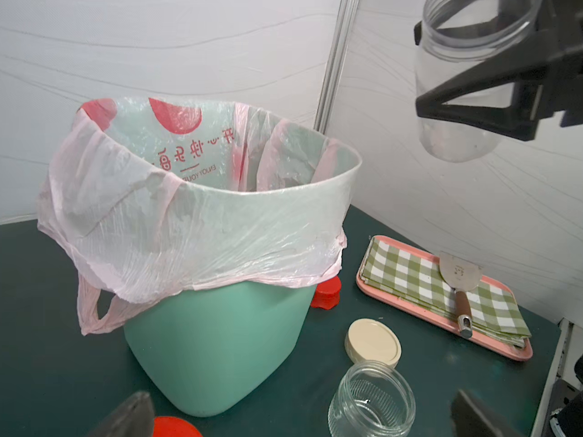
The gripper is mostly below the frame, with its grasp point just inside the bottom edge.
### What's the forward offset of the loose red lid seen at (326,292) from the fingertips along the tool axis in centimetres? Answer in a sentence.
The loose red lid seen at (326,292) lies ahead of the gripper tips, along the gripper axis, by 32.9cm.

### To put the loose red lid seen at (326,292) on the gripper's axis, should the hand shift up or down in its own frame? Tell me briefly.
You'd move down.

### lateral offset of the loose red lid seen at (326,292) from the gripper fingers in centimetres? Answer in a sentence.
The lateral shift required before the jaws line up with the loose red lid seen at (326,292) is 4.0cm right.

